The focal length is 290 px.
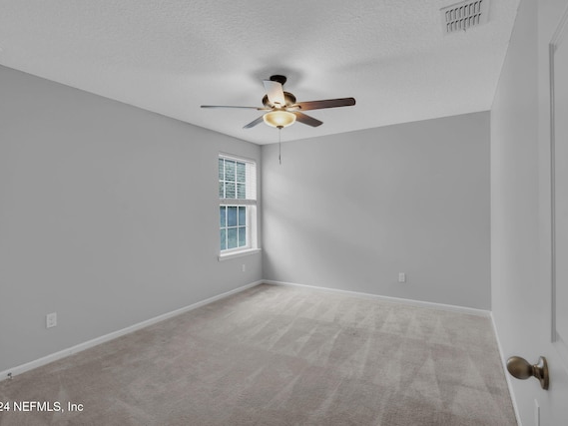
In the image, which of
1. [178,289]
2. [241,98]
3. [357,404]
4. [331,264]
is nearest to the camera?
[357,404]

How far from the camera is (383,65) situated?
7.81 ft

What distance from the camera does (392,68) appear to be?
243 centimetres

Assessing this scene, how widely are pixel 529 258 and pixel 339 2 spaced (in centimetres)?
174

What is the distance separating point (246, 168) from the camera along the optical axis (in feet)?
17.0

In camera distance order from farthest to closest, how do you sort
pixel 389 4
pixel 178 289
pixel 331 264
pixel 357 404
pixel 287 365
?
pixel 331 264, pixel 178 289, pixel 287 365, pixel 357 404, pixel 389 4

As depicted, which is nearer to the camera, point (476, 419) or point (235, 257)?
point (476, 419)

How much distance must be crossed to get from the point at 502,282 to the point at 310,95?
8.16ft

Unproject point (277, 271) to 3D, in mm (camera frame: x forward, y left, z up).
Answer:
(5201, 118, -1038)

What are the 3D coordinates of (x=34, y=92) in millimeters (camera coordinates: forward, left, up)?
(2594, 2141, 1039)

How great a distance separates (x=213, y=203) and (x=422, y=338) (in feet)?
10.4

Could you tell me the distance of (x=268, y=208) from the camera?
5.27 meters

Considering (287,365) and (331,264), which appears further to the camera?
(331,264)

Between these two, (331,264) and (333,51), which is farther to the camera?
(331,264)

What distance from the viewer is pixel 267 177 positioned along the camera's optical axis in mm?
5253

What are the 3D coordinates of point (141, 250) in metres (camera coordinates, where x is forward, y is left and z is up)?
(3.42, 1.63, -0.43)

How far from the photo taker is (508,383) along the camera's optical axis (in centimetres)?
214

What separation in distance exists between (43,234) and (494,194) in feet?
14.3

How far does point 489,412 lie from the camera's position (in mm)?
1895

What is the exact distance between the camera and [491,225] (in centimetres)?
335

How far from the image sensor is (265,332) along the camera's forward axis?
10.5 feet

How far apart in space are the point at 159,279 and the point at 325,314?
2.10 m

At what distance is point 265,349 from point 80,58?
2.90m
